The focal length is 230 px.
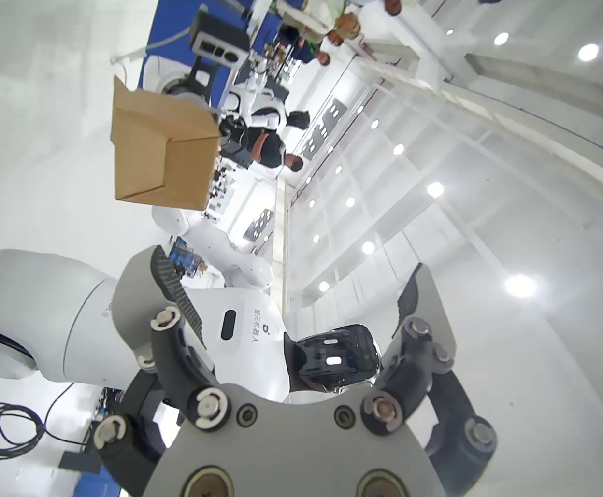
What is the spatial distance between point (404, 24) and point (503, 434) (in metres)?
7.385

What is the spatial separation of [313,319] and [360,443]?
23.546 ft

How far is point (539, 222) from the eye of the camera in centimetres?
352.2

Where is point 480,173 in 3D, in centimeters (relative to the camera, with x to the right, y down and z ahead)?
(351.3, -147.7, 453.2)

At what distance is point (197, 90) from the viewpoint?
32.9 cm

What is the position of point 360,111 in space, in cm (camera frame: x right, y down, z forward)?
(189.9, -443.8, 752.9)

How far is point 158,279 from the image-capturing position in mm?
88

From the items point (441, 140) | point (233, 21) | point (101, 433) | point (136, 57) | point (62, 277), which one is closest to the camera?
point (101, 433)

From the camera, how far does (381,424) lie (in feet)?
0.174

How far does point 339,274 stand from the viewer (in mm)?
6634

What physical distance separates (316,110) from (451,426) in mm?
8475

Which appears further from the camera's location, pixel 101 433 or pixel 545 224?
pixel 545 224

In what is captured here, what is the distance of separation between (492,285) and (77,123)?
198.68 inches

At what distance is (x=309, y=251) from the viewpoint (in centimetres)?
753.3

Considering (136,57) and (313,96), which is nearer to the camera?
(136,57)

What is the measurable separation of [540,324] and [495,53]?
4890 millimetres

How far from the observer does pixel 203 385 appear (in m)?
0.066

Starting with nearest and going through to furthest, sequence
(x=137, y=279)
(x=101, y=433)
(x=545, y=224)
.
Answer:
(x=101, y=433) → (x=137, y=279) → (x=545, y=224)

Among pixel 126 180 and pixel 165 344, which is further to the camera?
pixel 126 180

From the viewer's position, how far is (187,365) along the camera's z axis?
2.74 inches

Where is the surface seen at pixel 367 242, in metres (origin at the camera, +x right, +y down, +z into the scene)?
(1.739, -0.149, 6.120)

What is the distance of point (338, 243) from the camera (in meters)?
6.646

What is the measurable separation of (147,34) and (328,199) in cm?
706.7
